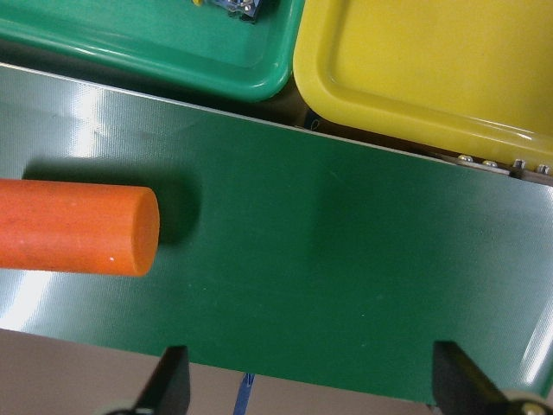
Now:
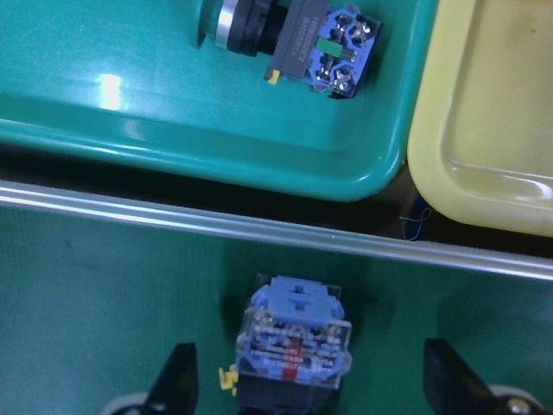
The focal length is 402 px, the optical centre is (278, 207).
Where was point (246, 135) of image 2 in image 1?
[178, 48]
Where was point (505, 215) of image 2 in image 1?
[362, 117]
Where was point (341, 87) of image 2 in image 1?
[246, 9]
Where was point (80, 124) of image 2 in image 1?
[44, 23]
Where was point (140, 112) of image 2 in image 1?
[93, 22]
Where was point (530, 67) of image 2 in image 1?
[392, 13]
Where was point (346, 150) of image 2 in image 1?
[255, 67]
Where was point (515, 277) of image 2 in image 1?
[348, 142]
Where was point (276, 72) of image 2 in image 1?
out of view
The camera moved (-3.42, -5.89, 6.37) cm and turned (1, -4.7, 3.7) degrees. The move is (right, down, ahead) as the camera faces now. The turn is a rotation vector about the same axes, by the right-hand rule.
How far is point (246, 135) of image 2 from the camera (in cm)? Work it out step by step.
Same point in image 1: (178, 48)
Lens distortion: small
With the camera's turn undone = (178, 48) rotated by (-1, 4.7, -3.7) degrees = (203, 64)
Shift in y = 64 - 135 = -71 px
Pixels from centre = 64 - 207 = -143 px
Depth = (focal length * move down - pixels from centre * move ahead) / shift = (402 * (-5.89) - (-143) * 6.37) / (-71) = (-2367.78 - (-910.91)) / (-71) = -1456.87 / (-71) = 20.5 cm
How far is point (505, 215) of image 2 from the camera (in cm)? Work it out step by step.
Same point in image 1: (362, 117)
Lens distortion: small
With the camera's turn undone = (362, 117) rotated by (-1, 4.7, -3.7) degrees = (391, 116)
Shift in x = 391 - 505 = -114 px
Pixels from centre = 391 - 278 = 113 px
Depth = (focal length * move right - pixels from centre * move ahead) / shift = (402 * (-3.42) - 113 * 6.37) / (-114) = (-1374.84 - 719.81) / (-114) = -2094.65 / (-114) = 18.4 cm
